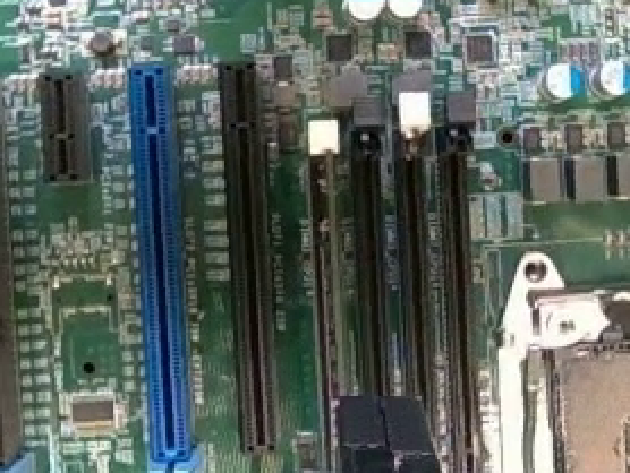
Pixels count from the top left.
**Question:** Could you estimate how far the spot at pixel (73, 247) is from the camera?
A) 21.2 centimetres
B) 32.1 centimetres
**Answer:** A

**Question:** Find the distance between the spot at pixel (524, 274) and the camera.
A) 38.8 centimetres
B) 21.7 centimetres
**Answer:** B

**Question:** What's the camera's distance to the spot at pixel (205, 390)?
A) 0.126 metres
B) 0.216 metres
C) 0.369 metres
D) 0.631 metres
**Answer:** B

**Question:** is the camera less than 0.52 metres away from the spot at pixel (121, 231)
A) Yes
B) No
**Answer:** A

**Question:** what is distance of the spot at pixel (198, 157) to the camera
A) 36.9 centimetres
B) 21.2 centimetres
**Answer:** B

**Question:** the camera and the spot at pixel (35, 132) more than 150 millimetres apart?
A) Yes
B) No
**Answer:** A

